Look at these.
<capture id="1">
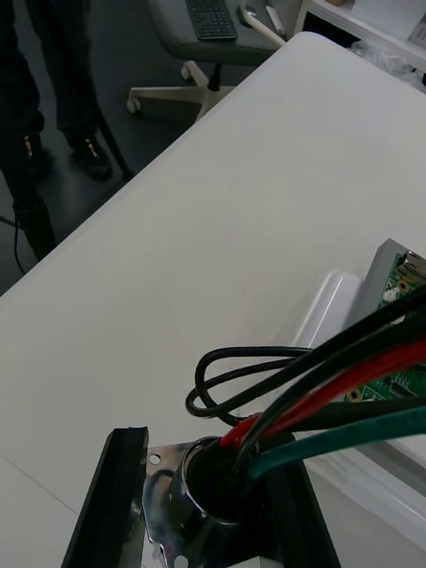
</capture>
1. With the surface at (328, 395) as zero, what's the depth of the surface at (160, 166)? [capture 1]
~0.38 m.
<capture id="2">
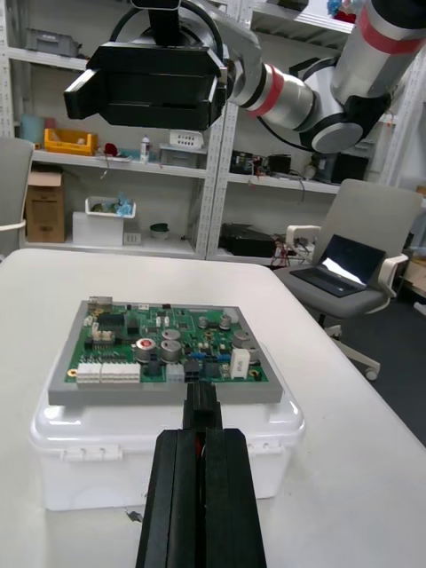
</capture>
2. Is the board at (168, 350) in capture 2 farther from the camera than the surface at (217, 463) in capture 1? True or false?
True.
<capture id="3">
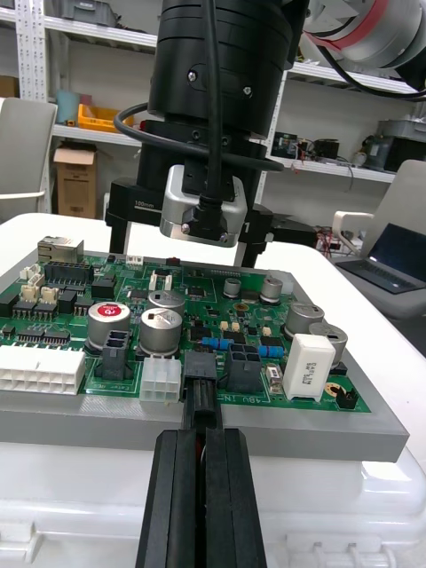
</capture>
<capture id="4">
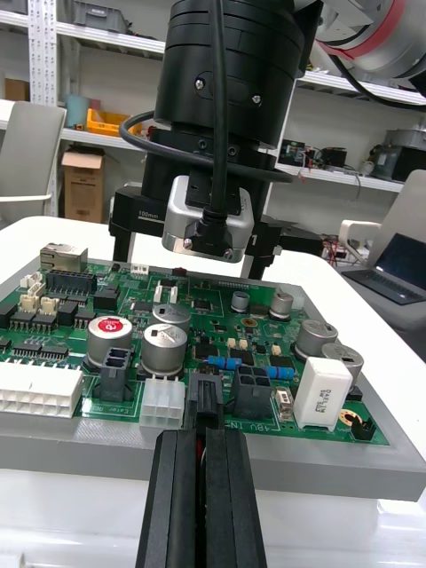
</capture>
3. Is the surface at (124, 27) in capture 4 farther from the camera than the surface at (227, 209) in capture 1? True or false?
True.
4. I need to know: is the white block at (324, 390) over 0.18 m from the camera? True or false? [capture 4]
False.
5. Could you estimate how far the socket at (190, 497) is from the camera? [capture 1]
~0.08 m.
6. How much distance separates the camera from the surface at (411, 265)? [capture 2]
~3.08 m.
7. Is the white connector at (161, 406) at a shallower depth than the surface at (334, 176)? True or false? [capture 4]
True.
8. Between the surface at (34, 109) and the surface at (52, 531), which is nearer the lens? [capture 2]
The surface at (52, 531).
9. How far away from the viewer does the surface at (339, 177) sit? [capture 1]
~0.51 m.
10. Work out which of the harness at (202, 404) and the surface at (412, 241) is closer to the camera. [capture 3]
The harness at (202, 404).
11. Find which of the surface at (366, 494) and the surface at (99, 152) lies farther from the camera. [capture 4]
The surface at (99, 152).
